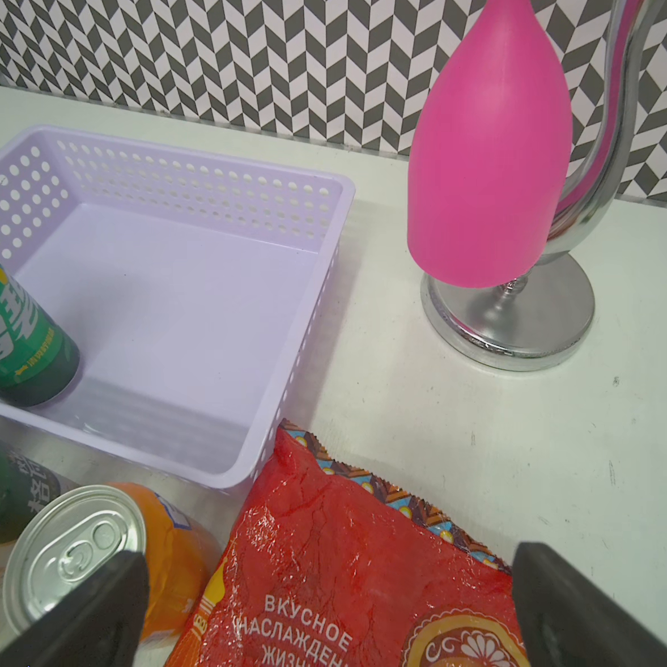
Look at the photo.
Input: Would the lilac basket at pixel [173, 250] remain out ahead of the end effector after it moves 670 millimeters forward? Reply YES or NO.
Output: NO
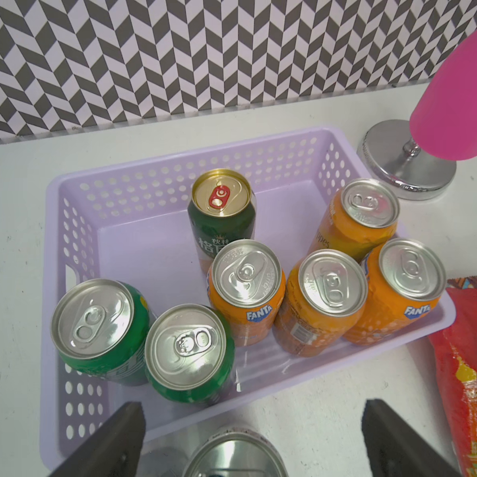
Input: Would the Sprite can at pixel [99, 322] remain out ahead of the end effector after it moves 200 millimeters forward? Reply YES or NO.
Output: NO
